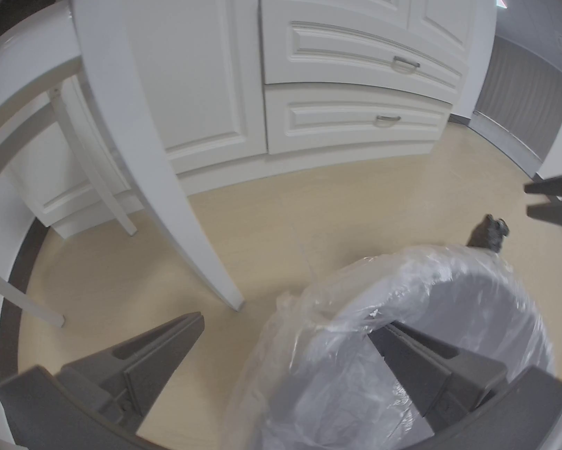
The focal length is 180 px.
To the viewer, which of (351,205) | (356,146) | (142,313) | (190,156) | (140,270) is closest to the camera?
(142,313)

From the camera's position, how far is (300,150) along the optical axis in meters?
0.504

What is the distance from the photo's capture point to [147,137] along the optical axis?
79 millimetres

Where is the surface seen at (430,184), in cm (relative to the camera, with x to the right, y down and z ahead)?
(54.2, -14.9, 52.7)

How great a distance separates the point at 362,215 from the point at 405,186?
0.784 ft

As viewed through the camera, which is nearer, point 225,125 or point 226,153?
point 225,125

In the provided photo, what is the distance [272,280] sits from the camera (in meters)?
0.337

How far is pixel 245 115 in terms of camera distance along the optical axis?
0.377 m

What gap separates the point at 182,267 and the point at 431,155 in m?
1.084

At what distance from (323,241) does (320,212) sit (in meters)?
0.088

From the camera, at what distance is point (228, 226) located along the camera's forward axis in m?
0.424

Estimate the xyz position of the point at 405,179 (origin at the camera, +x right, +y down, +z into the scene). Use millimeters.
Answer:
(429, -161, 539)

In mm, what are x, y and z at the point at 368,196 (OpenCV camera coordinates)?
(249, -81, 481)

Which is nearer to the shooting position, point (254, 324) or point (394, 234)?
point (254, 324)

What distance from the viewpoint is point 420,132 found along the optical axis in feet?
1.812

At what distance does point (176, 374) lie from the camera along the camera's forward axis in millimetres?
218

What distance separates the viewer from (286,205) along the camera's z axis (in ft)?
1.523

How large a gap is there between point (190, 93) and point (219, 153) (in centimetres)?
15.8

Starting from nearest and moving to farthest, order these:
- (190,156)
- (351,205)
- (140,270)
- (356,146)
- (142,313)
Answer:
(142,313) < (140,270) < (190,156) < (351,205) < (356,146)

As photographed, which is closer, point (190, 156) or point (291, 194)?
point (190, 156)

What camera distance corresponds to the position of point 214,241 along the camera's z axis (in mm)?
397

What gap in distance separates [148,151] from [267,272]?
11.78 inches

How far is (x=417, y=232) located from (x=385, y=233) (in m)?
0.098
